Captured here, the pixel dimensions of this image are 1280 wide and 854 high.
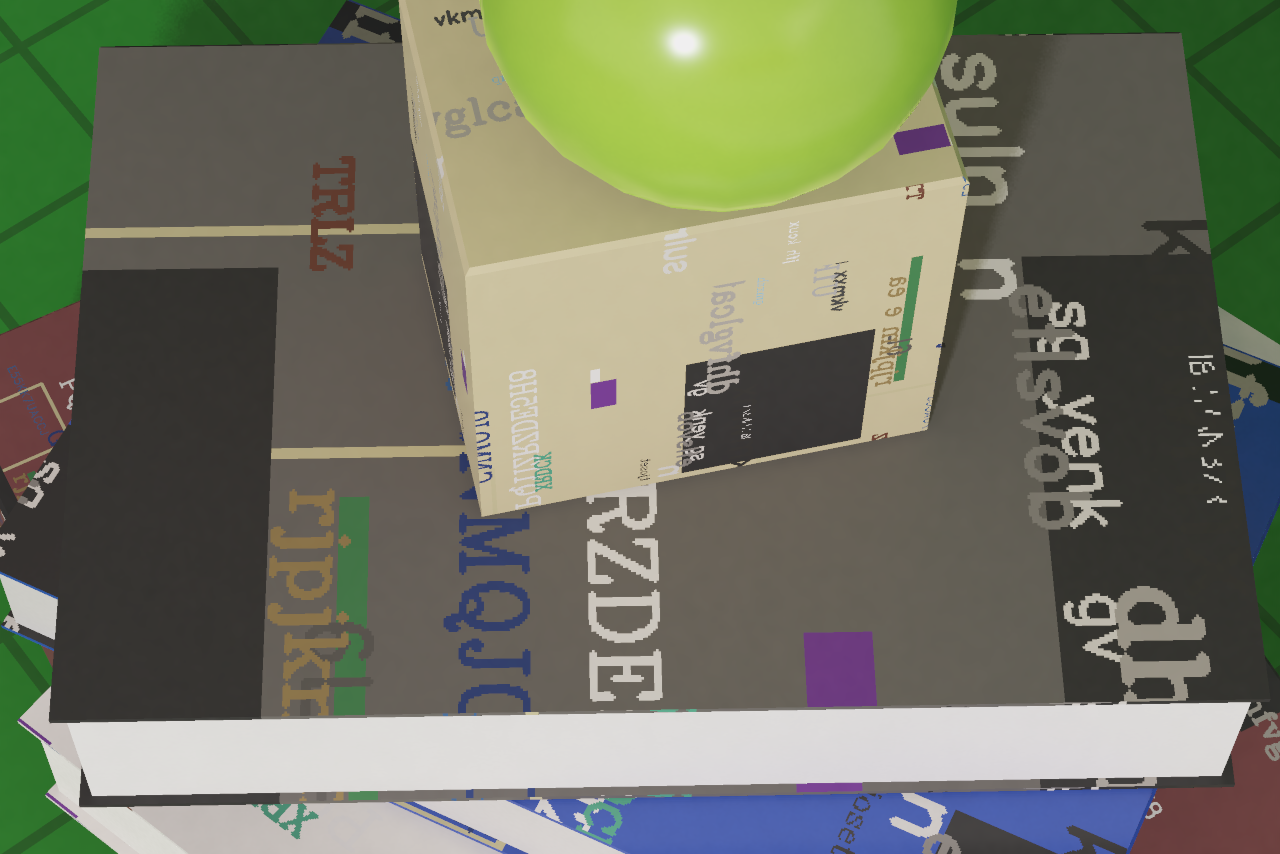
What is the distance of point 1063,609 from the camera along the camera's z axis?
483mm

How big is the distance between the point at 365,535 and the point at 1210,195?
0.29 metres

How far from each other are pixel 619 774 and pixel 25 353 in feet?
0.56

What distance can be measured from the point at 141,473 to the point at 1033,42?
165 mm

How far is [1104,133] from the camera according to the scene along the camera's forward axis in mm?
527

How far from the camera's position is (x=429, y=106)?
44.4 centimetres

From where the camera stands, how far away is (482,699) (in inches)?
18.70

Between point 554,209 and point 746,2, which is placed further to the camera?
point 554,209

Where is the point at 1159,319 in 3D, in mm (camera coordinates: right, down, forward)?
(82, -17, 509)

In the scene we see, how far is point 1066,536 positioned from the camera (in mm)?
489

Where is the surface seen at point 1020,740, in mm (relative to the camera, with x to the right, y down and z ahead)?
(58, 48, 490)

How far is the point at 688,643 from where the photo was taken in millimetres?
480

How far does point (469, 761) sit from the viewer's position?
1.615ft

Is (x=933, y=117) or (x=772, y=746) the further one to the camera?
(x=772, y=746)

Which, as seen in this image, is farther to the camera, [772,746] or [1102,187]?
[1102,187]

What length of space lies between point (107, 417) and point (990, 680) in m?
0.14

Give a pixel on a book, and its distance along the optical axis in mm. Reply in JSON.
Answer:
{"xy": [658, 616], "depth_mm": 482}

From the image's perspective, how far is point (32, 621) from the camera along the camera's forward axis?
0.54m
